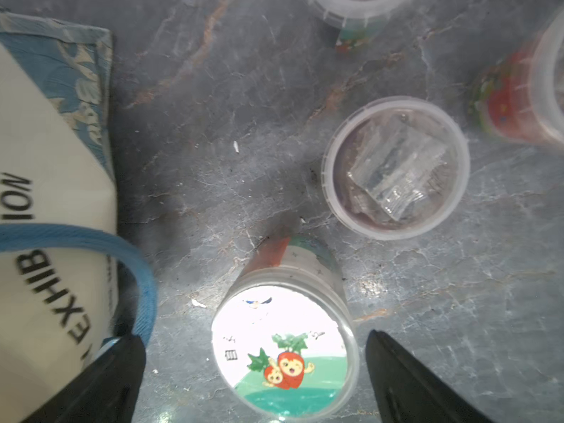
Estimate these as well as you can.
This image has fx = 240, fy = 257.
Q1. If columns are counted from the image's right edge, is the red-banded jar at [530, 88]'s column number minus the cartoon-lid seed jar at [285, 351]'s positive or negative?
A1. negative

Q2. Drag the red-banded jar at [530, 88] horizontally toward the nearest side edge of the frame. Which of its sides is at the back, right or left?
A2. left

